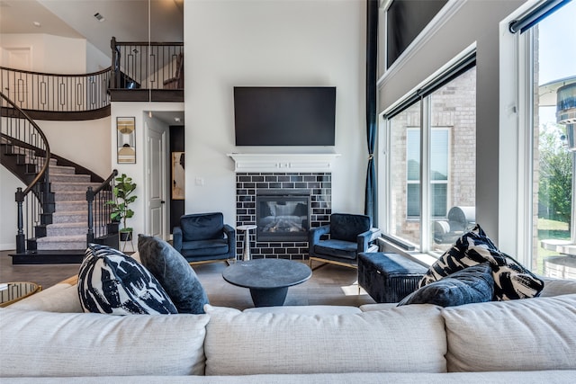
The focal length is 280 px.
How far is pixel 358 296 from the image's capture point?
3047mm

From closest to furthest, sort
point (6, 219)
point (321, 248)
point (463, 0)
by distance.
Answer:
point (463, 0)
point (321, 248)
point (6, 219)

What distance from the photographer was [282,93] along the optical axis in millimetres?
4434

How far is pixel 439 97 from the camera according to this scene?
299 centimetres

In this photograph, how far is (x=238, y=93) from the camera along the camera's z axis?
4.42m

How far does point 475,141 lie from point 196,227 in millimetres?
3526

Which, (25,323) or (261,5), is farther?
(261,5)

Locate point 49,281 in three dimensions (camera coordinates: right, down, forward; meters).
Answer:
(-2.93, 1.11, 3.49)

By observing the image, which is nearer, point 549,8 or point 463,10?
point 549,8

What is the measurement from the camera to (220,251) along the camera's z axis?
3.84 meters

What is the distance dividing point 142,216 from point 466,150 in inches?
191

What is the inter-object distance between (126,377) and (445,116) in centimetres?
326

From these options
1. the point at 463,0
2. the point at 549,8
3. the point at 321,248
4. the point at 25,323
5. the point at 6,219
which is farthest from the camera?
the point at 6,219

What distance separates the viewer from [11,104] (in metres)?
5.35

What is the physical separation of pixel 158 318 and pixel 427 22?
3486 millimetres

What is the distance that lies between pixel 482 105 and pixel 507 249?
1.08 metres

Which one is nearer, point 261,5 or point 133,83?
point 261,5

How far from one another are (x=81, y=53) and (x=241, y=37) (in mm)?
4431

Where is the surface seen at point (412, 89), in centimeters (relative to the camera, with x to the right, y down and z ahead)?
(144, -118, 327)

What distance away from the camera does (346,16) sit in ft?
14.8

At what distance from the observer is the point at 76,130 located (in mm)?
5902

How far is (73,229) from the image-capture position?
4812mm

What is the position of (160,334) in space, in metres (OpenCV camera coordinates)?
(-0.33, 0.36, 0.73)
